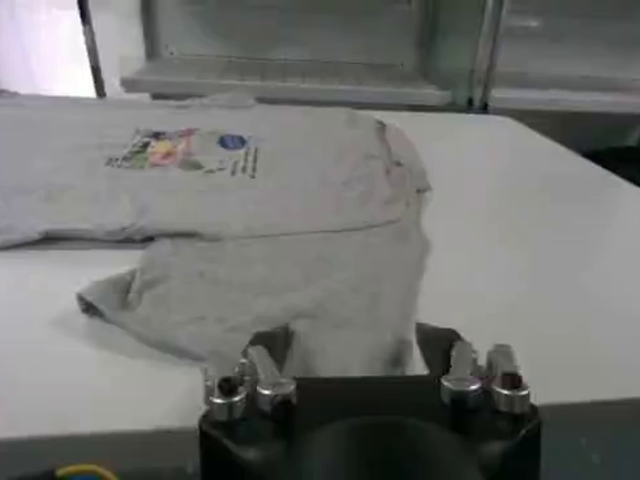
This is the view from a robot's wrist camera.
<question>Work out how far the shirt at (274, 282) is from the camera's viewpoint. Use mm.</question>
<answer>275 mm</answer>
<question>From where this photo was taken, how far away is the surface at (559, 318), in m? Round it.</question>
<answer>0.25 m</answer>
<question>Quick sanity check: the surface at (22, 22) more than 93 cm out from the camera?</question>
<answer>Yes</answer>
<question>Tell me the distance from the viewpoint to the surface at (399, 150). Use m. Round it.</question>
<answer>0.52 m</answer>
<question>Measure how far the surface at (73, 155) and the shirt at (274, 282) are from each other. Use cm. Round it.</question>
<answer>31 cm</answer>
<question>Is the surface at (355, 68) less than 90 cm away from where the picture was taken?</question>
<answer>No</answer>
